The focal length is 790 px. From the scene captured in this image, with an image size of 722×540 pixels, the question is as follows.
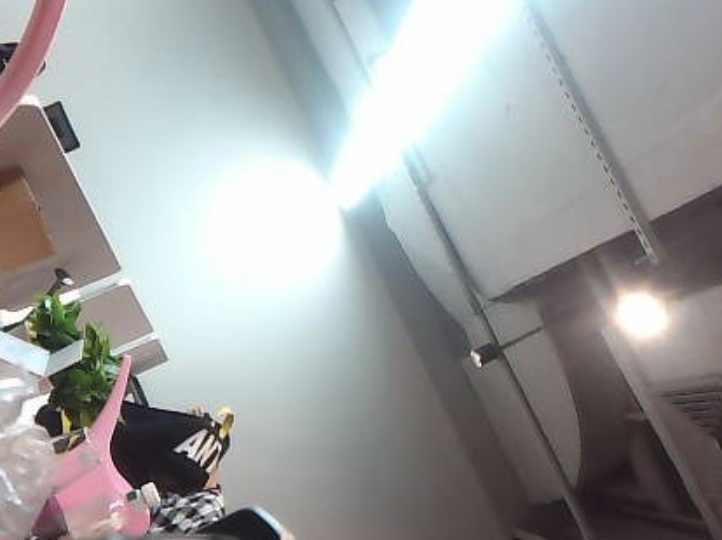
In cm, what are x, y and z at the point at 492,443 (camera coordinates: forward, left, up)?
(522.9, -86.1, -113.7)

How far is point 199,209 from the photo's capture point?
16.180 feet

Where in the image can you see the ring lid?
(42,32)

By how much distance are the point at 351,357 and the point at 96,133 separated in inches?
83.21

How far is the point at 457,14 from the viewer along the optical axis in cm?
329.9

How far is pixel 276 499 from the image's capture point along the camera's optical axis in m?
4.724

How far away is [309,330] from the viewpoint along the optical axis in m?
5.004

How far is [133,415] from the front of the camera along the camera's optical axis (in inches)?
78.16

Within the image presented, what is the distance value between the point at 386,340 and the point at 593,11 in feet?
9.619

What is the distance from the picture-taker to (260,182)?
510.0 centimetres

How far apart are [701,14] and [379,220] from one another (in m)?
3.211

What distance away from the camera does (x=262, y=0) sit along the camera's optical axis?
211.75 inches

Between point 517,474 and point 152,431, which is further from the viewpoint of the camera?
point 517,474

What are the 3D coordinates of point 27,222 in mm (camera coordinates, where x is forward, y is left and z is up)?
(1292, 551, 79)

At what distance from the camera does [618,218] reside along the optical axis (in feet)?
9.808

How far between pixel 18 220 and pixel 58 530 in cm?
52.2

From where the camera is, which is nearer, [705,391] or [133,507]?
[133,507]

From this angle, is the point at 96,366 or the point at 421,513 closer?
the point at 96,366
